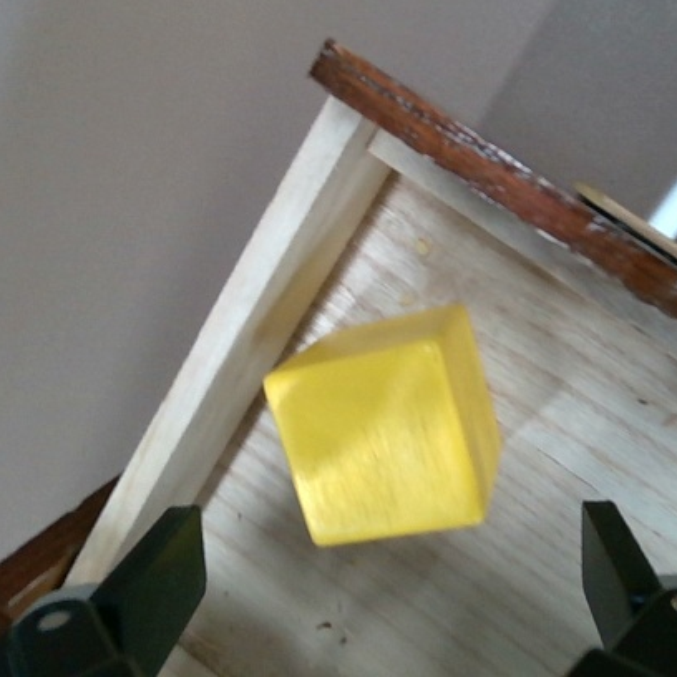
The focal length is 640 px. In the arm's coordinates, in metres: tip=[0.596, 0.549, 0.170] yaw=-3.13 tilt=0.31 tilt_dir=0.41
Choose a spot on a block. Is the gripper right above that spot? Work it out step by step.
Block: pixel (387, 427)
Going straight down, the gripper lands at: (394, 512)
Error right in the image ~ -0.002 m
Error up in the image ~ 0.024 m
Image right, in the arm's axes = (cos(yaw), sin(yaw)) = (cos(-3.13), sin(-3.13)) = (-1.000, -0.012)
Image up, in the arm's axes = (-sin(yaw), cos(yaw)) = (0.012, -1.000)
Move = error right * image right + error up * image up = -0.002 * (-1.000, -0.012) + 0.024 * (0.012, -1.000) = (0.002, -0.024) m
Target = tip + move = (0.596, 0.549) + (0.002, -0.024) = (0.598, 0.525) m
Distance to move = sqrt(0.002**2 + (-0.024)**2) = 0.024 m
Lined up (within 0.02 m)? 0.024 >= 0.02, so no
